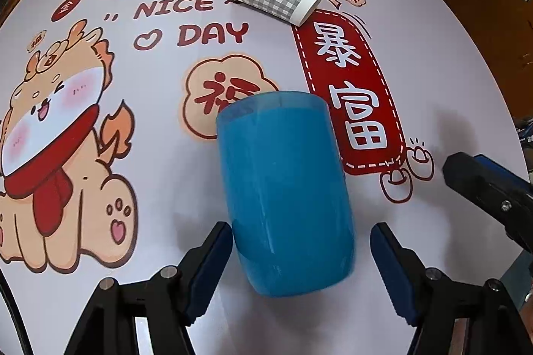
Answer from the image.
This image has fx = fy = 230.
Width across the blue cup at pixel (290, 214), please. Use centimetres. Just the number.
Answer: 6.0
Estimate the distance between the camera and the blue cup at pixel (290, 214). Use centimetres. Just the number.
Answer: 10.0
